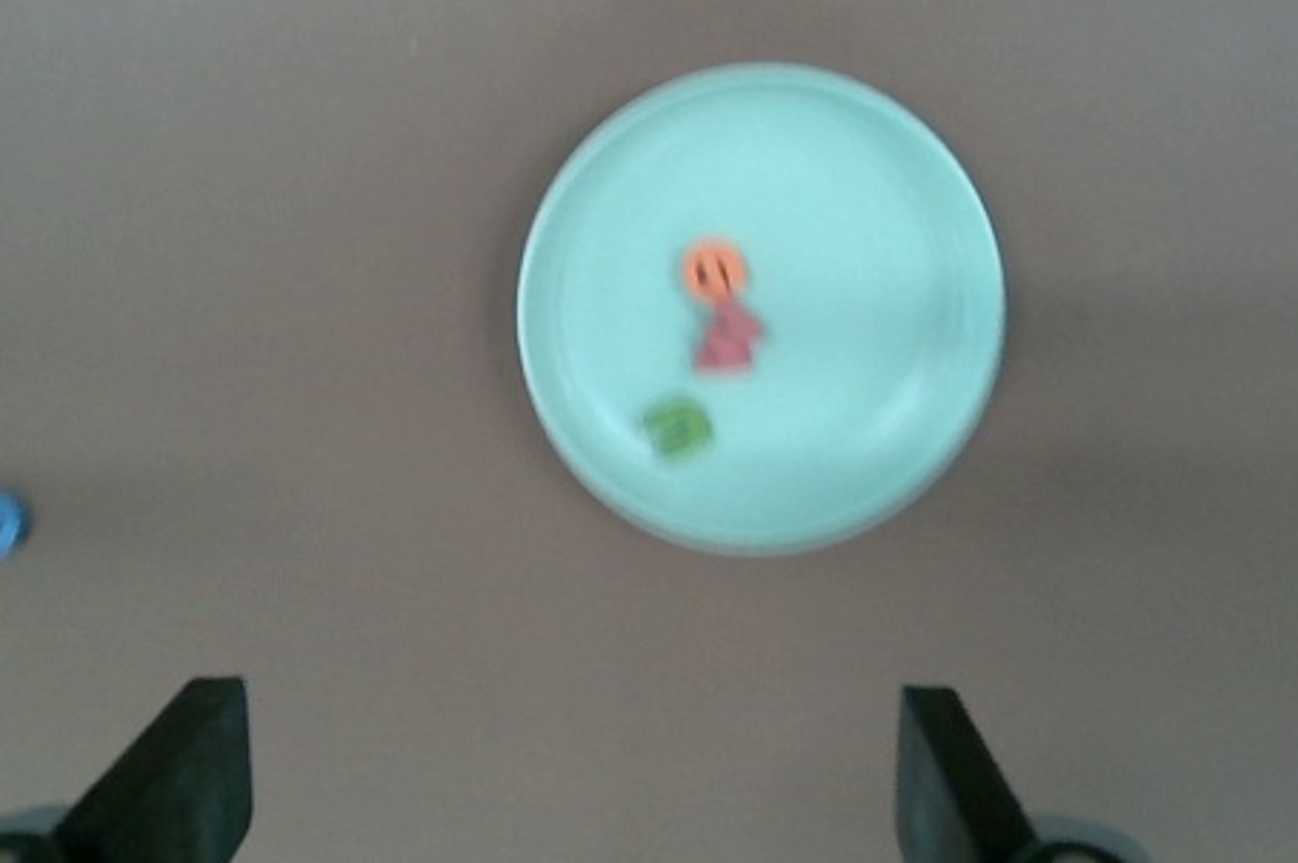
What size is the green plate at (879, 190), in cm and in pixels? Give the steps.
Real size ≈ 20.5 cm
Edges: (760, 64), (760, 552)
Apparent size = 552 − 64 = 488 px
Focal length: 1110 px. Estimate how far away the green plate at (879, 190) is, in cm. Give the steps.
Distance = focal length × real size / apparent size = 1110 × 20.5 / 488 = 46.6 cm
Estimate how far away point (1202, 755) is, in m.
0.522
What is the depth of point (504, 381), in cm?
47.8
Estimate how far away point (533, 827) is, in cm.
52.1
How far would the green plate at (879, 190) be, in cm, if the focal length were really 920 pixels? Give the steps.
Distance = focal length × real size / apparent size = 920 × 20.5 / 488 = 38.6 cm
